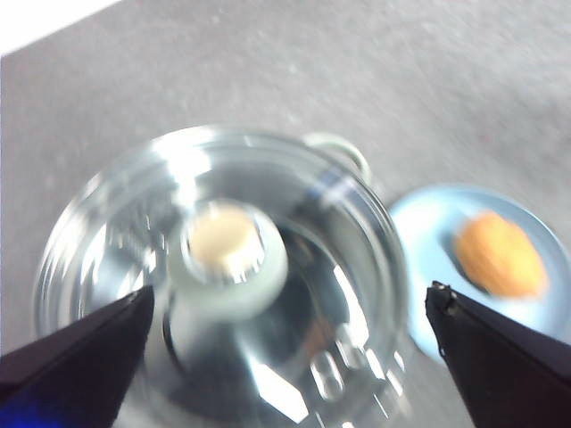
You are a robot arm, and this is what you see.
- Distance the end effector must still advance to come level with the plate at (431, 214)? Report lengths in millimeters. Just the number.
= 308
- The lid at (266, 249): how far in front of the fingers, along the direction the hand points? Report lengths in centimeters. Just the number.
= 10.7
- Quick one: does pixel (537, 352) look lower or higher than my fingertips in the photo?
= lower
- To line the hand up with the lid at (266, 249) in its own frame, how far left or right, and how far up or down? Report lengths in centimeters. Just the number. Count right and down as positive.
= (-1.6, 3.4)
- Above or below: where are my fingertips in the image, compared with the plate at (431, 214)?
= below
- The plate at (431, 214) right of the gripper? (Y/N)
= Y
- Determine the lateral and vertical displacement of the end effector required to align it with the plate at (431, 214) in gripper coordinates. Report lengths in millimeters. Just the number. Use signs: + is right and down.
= (155, 86)
